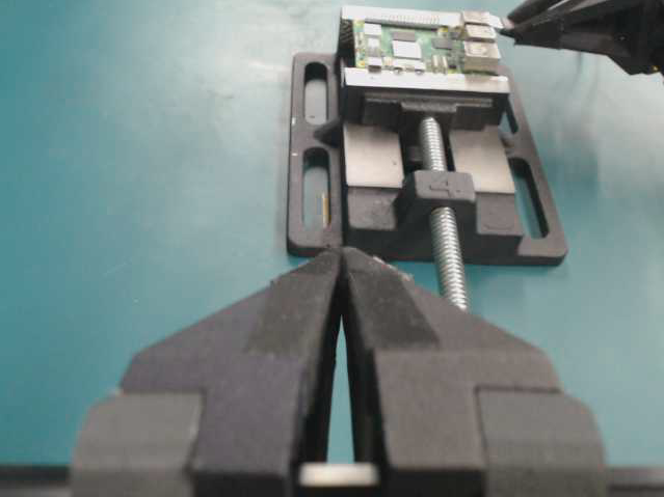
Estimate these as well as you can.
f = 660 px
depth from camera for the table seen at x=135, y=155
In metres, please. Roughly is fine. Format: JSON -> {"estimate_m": 0.42}
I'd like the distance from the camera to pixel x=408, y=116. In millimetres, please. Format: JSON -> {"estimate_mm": 402}
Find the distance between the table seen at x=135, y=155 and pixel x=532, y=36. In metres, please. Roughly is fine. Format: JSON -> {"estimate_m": 0.27}
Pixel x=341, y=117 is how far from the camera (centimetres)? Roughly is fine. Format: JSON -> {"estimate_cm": 42}
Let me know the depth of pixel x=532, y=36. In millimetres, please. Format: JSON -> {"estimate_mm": 422}
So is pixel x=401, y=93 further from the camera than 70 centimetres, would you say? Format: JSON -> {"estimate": false}
